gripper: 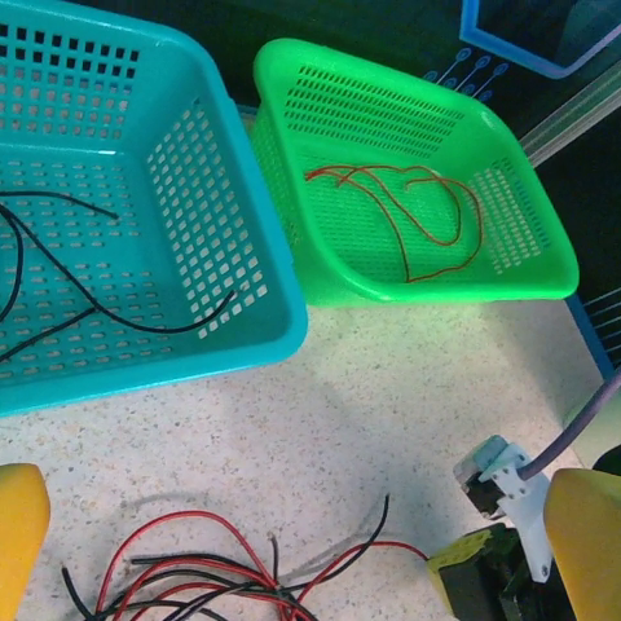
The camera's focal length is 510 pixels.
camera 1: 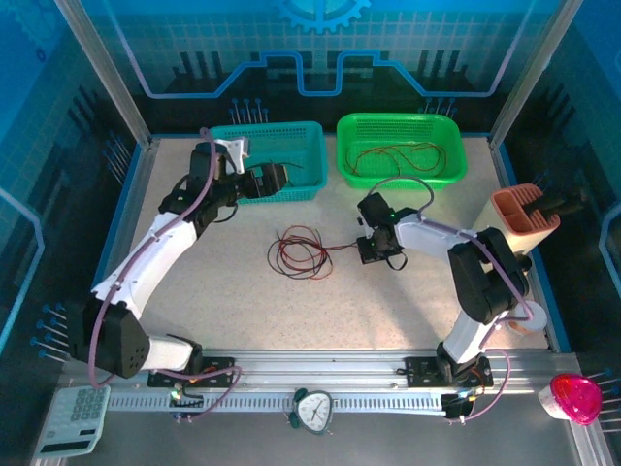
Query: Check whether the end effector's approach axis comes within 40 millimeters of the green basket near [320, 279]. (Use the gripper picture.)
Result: no
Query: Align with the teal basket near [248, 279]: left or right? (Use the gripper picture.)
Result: left
